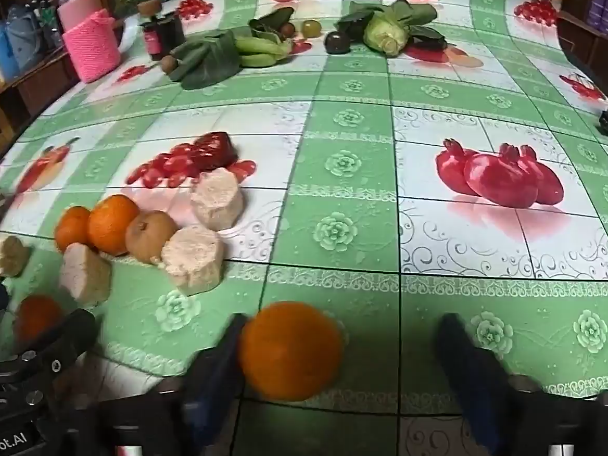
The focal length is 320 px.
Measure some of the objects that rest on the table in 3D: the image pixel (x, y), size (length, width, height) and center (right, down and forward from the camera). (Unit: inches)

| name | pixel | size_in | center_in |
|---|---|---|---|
| orange fruit | [290, 351] | [1.2, 1.1, 1.2] | [-0.2, 1.7, 4.0] |
| beige cylindrical food piece | [192, 258] | [1.1, 1.0, 0.7] | [-1.9, 0.6, 5.5] |

